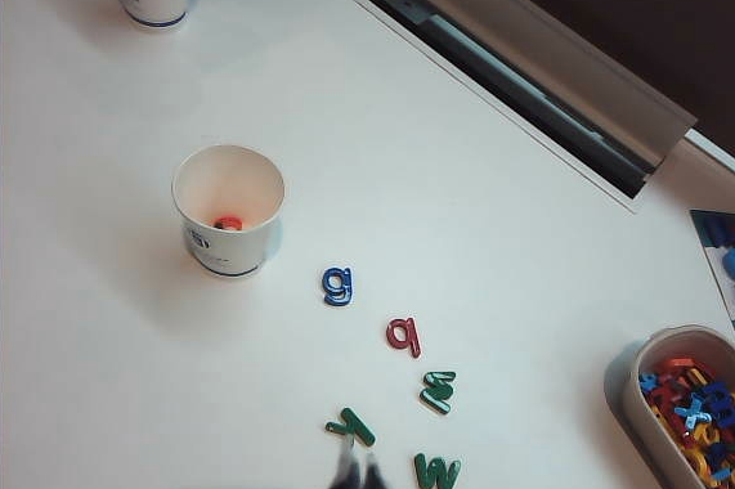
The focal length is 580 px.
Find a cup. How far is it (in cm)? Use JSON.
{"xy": [228, 187], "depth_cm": 43.4}
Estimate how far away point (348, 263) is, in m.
0.48
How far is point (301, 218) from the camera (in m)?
0.49
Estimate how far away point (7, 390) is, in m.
0.37
